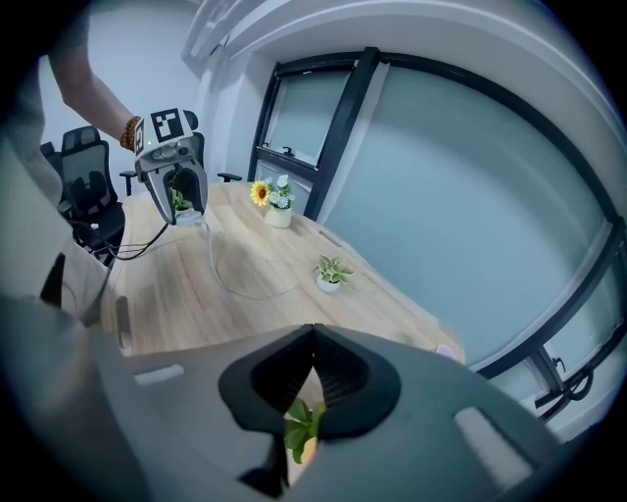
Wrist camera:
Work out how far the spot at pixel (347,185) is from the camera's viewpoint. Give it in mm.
Its depth is about 880 mm.
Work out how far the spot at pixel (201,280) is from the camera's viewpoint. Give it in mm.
Its depth is about 287 mm.
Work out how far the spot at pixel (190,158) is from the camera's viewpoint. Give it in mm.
Its depth is about 198 mm.
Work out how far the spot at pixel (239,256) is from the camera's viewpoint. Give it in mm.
Its depth is about 384 mm.
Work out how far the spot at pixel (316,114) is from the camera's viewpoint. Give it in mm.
Its depth is about 808 mm.
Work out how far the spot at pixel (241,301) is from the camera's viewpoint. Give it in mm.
Its depth is about 288 mm.
